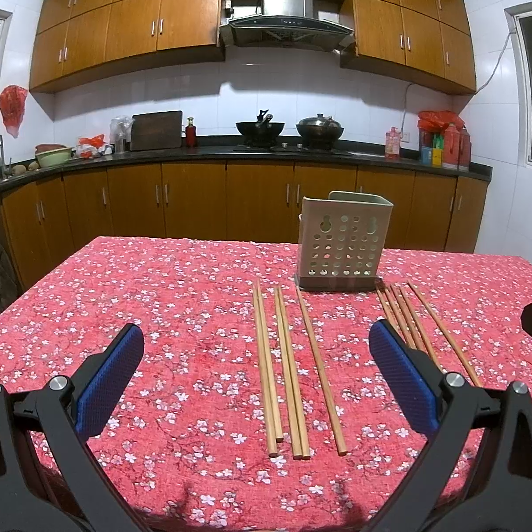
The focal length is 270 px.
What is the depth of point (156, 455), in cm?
16.0
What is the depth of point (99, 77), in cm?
164.0
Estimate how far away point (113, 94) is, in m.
1.766
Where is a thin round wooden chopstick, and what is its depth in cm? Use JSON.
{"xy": [432, 312], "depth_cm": 33.9}
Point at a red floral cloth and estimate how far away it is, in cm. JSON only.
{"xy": [180, 445], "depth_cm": 17.3}
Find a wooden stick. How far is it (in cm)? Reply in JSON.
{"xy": [295, 437], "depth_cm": 18.3}
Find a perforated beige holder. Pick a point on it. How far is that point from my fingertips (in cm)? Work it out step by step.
Where the fingertips would meet: pixel (256, 316), depth ~ 13.1 cm
Perforated beige holder: pixel (341, 229), depth ~ 37.3 cm
Ahead = object depth - fingertip depth = 37.3 - 13.1 = 24.2 cm
Right of the fingertips ~ 12.1 cm
Down from the fingertips ~ -5.9 cm
Total distance = sqrt(ahead**2 + right**2 + down**2) = sqrt(24.2**2 + 12.1**2 + (-5.9)**2) = 27.7 cm
